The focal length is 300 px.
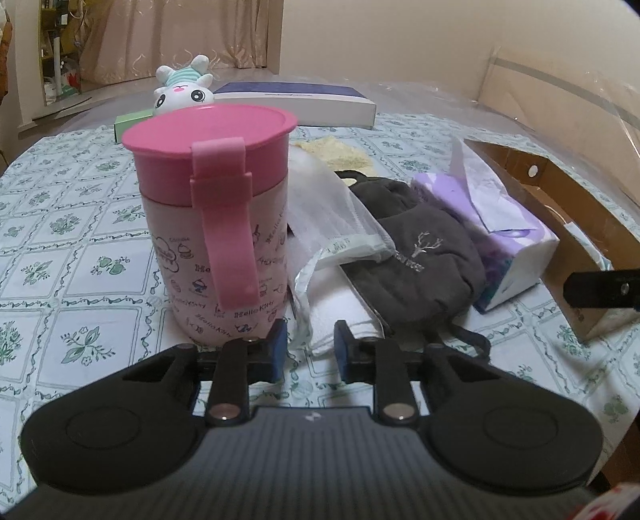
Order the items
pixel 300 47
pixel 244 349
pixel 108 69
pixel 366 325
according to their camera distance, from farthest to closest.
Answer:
1. pixel 108 69
2. pixel 300 47
3. pixel 366 325
4. pixel 244 349

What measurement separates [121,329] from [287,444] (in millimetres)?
188

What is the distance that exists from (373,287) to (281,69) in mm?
1366

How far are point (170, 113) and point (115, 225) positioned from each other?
18.6 cm

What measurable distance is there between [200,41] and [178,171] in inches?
84.08

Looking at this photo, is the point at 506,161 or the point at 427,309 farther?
the point at 506,161

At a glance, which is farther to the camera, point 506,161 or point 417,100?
point 417,100

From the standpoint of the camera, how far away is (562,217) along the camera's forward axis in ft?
1.22

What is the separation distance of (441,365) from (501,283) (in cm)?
15.8

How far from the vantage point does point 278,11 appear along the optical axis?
1117 mm

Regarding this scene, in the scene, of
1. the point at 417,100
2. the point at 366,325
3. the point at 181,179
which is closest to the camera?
the point at 181,179

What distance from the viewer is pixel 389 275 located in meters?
0.20

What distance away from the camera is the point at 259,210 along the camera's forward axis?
13.7cm

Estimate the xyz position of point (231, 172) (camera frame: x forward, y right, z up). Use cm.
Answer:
(10.9, -3.1, 3.1)

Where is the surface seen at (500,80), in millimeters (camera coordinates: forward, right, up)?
(1270, 1104, 1018)

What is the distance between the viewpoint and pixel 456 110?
3.217ft

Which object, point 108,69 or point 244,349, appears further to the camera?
point 108,69

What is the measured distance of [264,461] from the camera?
0.04m

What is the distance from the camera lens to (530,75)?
105.9 centimetres

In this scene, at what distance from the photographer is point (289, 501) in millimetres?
36

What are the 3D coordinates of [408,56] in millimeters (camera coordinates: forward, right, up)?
(1254, 503, 1033)

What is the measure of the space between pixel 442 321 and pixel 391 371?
111mm

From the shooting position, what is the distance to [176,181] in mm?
113
